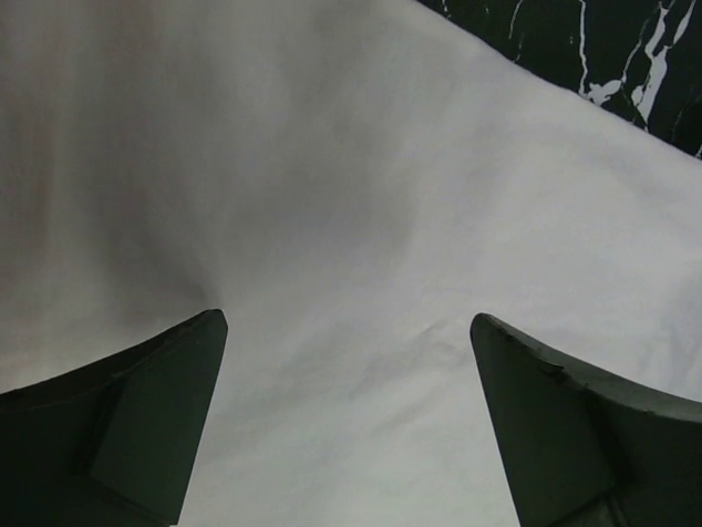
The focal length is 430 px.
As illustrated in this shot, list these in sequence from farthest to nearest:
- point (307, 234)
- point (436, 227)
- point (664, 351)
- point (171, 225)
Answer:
point (664, 351) → point (436, 227) → point (307, 234) → point (171, 225)

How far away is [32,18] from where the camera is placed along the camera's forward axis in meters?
0.11

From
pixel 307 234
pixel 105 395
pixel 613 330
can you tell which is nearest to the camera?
pixel 105 395

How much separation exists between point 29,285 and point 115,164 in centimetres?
4.6

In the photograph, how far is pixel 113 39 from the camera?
11.7 cm

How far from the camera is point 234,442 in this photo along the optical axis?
187 mm

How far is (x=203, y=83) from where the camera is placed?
0.13 m

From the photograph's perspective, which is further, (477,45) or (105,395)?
(477,45)

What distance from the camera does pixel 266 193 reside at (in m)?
0.15

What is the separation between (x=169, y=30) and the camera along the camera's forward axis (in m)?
0.12

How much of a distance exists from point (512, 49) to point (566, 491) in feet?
0.50

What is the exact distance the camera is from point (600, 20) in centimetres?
17.6

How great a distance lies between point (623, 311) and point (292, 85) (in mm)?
247

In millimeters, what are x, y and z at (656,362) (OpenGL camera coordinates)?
(226, -73, -314)

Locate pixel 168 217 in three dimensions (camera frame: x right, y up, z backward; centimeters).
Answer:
(-5.9, 1.5, -14.0)

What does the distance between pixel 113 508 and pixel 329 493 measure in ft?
0.54

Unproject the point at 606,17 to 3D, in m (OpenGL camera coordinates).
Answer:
(0.105, 0.101, -0.176)

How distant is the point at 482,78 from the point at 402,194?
5.3 centimetres

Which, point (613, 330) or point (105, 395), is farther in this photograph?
point (613, 330)

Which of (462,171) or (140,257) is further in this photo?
(462,171)

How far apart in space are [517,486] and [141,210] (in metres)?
0.14

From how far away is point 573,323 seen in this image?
0.828ft

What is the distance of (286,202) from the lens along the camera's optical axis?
6.07 inches
